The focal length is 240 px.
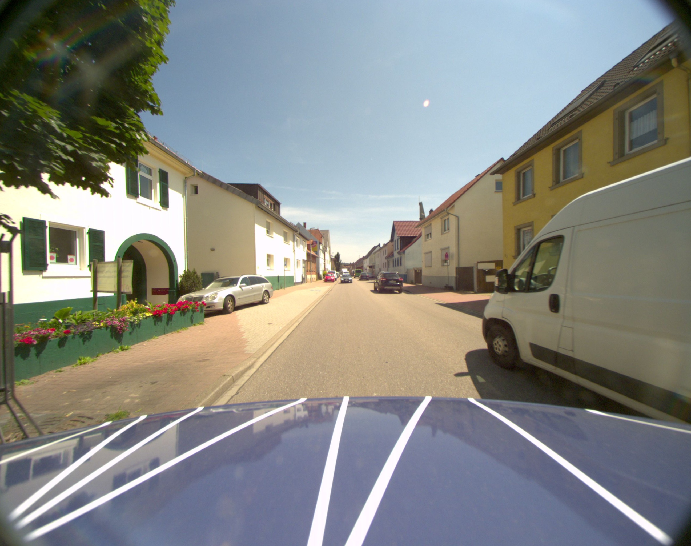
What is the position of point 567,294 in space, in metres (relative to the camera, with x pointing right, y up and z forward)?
(2.48, -0.22, 2.73)

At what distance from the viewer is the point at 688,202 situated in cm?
177

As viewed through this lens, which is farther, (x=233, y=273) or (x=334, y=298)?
(x=233, y=273)

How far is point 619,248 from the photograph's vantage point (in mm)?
2534

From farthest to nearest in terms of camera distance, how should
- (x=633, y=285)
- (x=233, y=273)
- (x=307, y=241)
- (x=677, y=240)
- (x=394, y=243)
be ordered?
(x=394, y=243) > (x=307, y=241) > (x=233, y=273) > (x=633, y=285) > (x=677, y=240)

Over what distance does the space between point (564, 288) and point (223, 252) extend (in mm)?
18607

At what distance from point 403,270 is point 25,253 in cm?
3368

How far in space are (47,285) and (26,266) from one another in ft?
2.41

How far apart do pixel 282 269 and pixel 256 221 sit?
6519 millimetres

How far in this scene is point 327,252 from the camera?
68.4m

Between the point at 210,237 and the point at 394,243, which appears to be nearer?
the point at 210,237

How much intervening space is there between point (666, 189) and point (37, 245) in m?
12.9

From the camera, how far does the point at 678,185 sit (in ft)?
6.06

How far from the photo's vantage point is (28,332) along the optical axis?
7022 millimetres

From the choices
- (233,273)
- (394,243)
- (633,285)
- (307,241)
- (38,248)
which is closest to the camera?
(633,285)

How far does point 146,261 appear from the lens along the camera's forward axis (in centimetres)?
1281

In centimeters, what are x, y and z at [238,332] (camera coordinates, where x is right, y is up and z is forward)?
(-301, -159, 675)

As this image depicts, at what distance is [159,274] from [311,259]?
89.7 ft

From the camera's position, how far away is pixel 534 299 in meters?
2.78

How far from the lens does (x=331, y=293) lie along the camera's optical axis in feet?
68.3

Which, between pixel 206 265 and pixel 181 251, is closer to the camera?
pixel 181 251

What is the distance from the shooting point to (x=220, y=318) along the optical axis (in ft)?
28.5

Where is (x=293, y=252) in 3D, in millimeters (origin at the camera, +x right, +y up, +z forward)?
(-5943, 2656, 27230)
